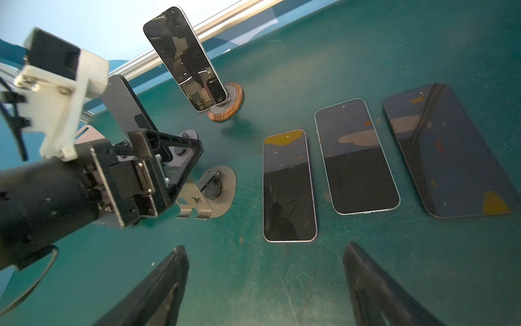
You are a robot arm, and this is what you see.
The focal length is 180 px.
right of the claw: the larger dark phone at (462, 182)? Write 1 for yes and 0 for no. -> 1
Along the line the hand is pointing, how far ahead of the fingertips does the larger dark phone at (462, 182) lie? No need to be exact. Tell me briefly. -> Around 9 centimeters to go.
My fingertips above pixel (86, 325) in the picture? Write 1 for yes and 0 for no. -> 1.
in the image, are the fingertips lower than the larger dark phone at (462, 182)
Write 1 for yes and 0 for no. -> 1.
